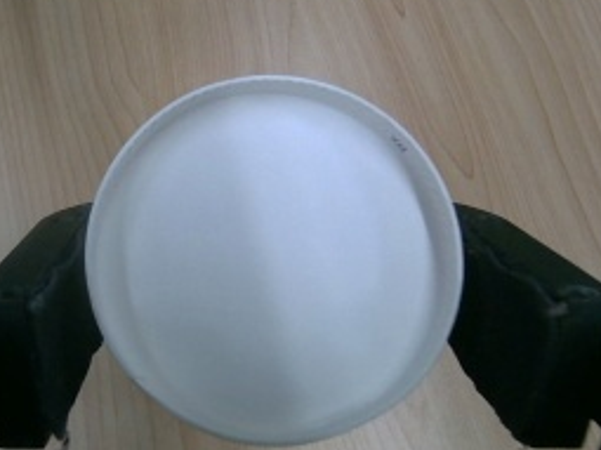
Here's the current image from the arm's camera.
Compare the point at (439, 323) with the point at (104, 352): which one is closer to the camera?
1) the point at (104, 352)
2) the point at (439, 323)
2)
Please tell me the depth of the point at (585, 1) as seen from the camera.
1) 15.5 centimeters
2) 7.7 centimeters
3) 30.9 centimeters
3)
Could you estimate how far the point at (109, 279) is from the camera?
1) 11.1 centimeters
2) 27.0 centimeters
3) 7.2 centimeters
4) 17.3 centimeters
3)
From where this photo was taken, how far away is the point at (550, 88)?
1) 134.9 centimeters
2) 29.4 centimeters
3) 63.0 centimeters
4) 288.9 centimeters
2)
